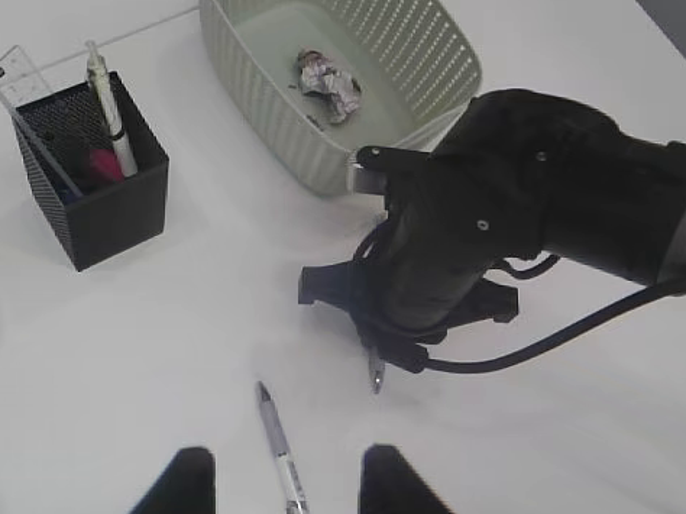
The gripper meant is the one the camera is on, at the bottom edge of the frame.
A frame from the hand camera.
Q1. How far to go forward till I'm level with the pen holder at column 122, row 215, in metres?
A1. 0.365

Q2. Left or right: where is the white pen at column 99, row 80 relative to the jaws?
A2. left

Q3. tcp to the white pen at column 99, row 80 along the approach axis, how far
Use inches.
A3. 14.2

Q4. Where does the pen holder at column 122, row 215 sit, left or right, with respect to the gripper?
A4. left

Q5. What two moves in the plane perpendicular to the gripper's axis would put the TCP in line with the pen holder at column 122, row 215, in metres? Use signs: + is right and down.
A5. (-0.108, 0.038)

